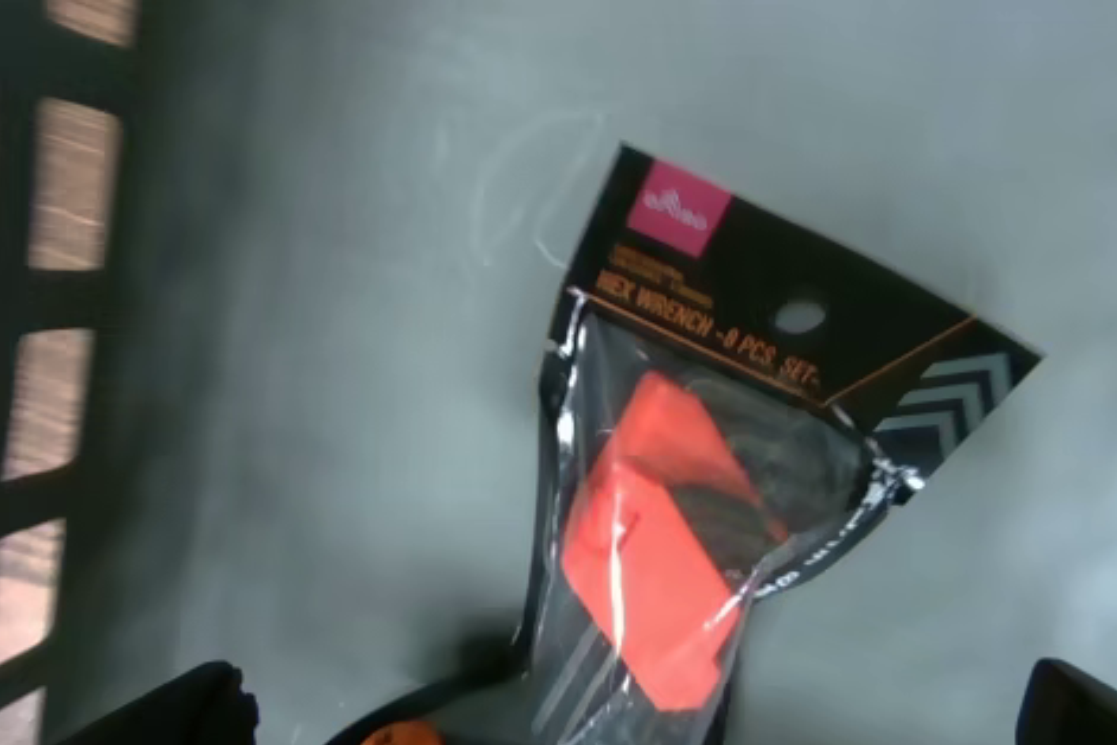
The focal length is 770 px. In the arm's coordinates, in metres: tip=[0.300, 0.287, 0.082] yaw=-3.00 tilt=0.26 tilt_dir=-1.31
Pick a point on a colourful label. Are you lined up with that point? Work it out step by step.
Colourful label: at (679, 202)
Where the gripper would land: (640, 559)
Gap right in the image ≈ 0.007 m
Gap up in the image ≈ 0.064 m
Image right, in the arm's axes = (cos(yaw), sin(yaw)) = (cos(-3.00), sin(-3.00)) = (-0.990, -0.141)
Image up, in the arm's axes = (-sin(yaw), cos(yaw)) = (0.141, -0.990)
Move = gap right × image right + gap up × image up = 0.007 × (-0.990, -0.141) + 0.064 × (0.141, -0.990) = (0.002, -0.064) m
Goal = tip + move = (0.300, 0.287) + (0.002, -0.064) = (0.302, 0.223) m
Distance to move = √(0.002² + (-0.064)²) = 0.064 m
Lined up (within 0.02 m)? 0.064 ≥ 0.02, so no
